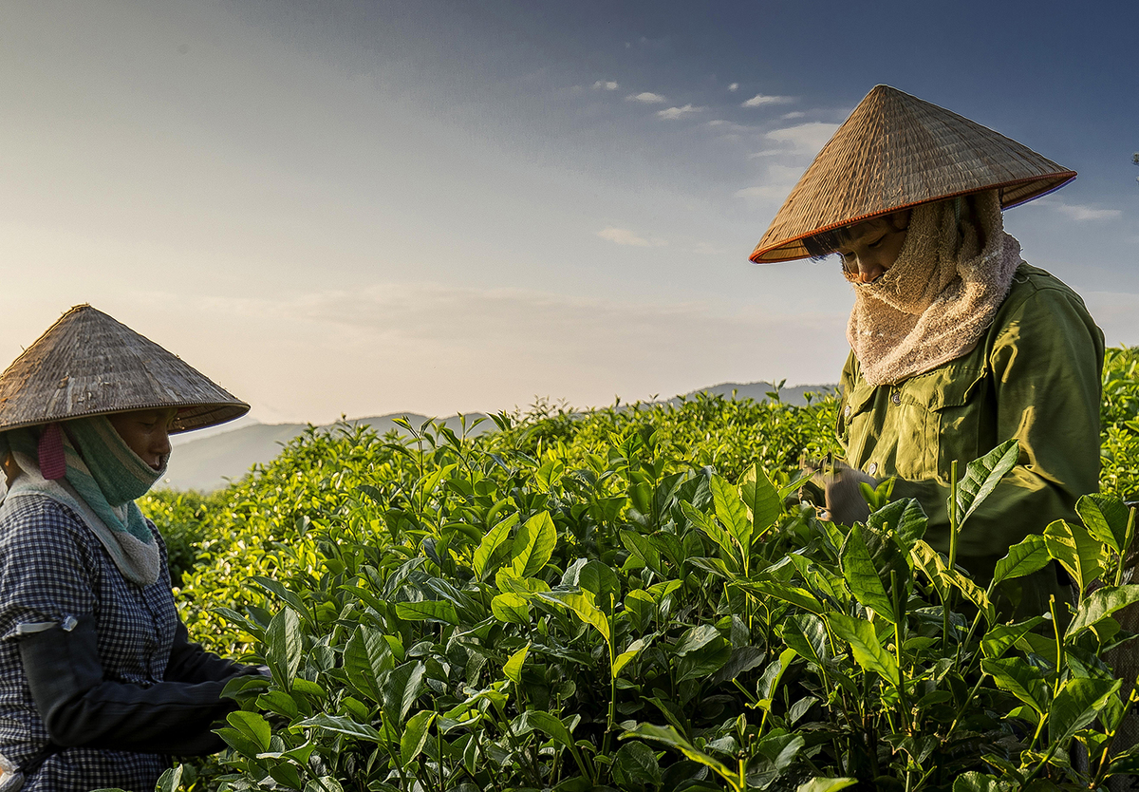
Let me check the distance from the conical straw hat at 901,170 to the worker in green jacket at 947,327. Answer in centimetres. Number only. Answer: 22
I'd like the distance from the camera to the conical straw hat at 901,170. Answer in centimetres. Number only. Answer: 125
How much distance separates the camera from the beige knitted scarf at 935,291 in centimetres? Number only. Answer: 127
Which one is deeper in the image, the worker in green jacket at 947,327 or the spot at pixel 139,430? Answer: spot at pixel 139,430
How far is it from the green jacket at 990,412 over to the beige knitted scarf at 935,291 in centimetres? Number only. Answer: 18
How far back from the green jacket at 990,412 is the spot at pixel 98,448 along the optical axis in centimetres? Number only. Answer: 20
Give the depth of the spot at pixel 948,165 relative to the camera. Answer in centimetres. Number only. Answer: 122
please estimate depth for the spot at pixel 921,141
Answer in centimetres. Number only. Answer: 126
